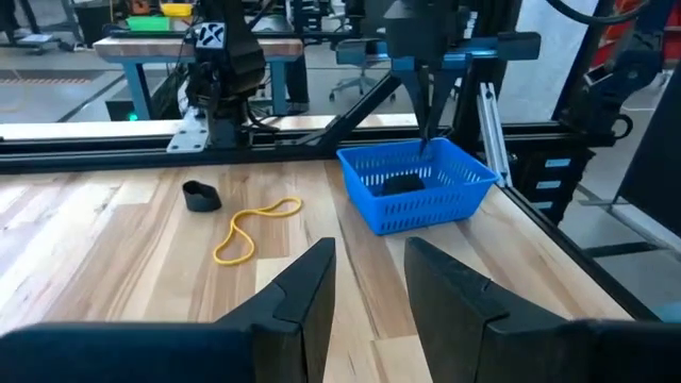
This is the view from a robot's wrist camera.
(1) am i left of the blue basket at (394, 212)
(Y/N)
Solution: Y
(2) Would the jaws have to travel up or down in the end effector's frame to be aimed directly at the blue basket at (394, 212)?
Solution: down
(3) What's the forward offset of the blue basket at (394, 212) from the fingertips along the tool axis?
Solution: approx. 0.228 metres
